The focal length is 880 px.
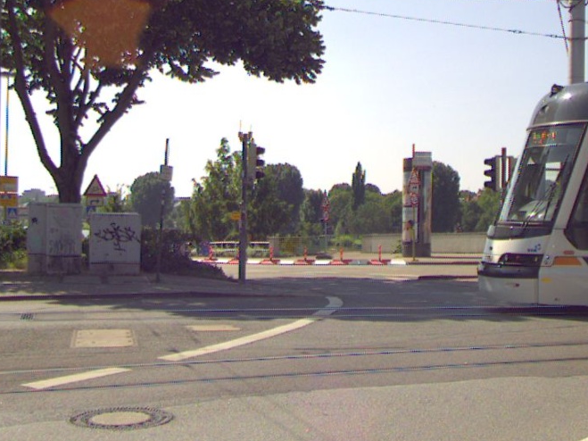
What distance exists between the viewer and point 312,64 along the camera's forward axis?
25.7 m

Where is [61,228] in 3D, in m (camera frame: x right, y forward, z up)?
(-5.24, 19.51, -0.17)

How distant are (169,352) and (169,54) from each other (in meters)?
18.4

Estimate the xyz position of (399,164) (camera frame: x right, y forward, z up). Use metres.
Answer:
(5.30, 44.75, 2.71)

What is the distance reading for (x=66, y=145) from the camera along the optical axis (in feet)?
81.2

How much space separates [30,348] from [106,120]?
55.9ft

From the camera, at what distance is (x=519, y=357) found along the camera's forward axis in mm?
9017

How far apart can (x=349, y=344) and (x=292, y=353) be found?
89 cm

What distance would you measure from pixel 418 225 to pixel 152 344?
117 ft

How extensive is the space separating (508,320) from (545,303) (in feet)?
8.69

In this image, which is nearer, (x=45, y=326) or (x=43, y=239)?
(x=45, y=326)

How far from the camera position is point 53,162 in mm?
24870

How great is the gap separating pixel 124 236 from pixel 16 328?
9494 millimetres

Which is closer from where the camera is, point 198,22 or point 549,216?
point 549,216

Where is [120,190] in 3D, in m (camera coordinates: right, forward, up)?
(-14.34, 71.55, 2.33)

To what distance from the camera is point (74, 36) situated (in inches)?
997

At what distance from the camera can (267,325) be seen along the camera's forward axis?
1113cm

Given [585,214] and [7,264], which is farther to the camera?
[7,264]

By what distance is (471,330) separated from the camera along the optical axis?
10.9 metres

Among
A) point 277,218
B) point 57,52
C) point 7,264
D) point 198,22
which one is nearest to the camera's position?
point 7,264

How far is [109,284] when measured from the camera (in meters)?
16.3

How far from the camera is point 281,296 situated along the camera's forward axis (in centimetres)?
1464

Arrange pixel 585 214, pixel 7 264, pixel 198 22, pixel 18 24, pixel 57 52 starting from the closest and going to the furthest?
pixel 585 214 → pixel 7 264 → pixel 198 22 → pixel 57 52 → pixel 18 24
